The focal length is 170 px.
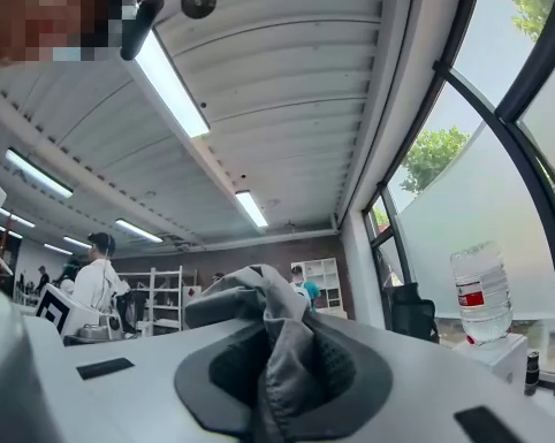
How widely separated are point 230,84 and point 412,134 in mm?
1945

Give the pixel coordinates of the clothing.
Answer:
[263,297]

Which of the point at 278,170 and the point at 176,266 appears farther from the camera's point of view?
the point at 176,266

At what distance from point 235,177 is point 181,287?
329.9 cm

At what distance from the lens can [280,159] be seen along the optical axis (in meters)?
2.411

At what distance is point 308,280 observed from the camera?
4039 mm

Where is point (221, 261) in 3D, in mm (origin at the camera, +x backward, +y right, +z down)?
(-4728, -1574, 1127)

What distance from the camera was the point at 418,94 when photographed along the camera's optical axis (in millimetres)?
1120

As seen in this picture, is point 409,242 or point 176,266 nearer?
point 409,242

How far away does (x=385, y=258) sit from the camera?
2.849m

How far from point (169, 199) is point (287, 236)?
2868mm

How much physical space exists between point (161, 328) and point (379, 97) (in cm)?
625.5

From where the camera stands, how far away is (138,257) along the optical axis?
5176mm

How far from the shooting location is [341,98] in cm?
156.4

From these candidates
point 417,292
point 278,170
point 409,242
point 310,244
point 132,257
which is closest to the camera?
point 417,292

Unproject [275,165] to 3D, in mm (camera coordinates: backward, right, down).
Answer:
(-2511, -29, -834)

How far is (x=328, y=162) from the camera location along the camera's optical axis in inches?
99.32

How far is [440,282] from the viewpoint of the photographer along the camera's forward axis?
1365mm
